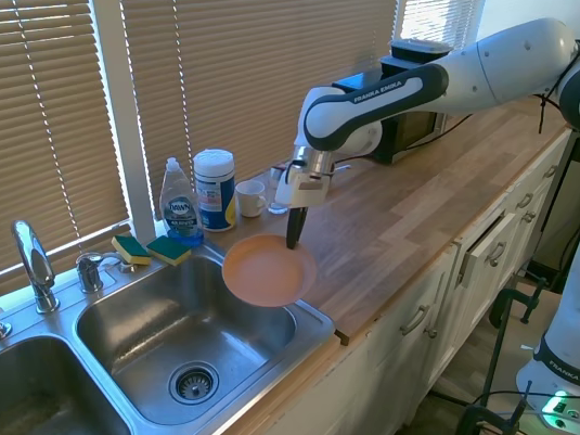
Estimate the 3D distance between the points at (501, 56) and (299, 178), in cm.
38.9
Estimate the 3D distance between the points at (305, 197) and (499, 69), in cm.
41.4
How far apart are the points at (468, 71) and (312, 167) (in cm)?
33.0
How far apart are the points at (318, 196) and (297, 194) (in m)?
0.12
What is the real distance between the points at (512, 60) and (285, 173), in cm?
40.8
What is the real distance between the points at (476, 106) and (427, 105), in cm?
7.9
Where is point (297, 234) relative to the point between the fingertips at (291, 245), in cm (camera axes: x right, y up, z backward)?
1.3, 2.5, 1.4
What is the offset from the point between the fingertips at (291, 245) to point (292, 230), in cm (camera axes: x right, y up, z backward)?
0.1, 3.5, 1.8
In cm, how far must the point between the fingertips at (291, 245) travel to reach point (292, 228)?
4.4
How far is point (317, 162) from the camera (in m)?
0.89
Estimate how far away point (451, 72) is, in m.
0.68
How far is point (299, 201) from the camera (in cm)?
89.4
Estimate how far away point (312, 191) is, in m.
0.94
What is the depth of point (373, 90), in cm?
72.5
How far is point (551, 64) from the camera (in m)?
0.62
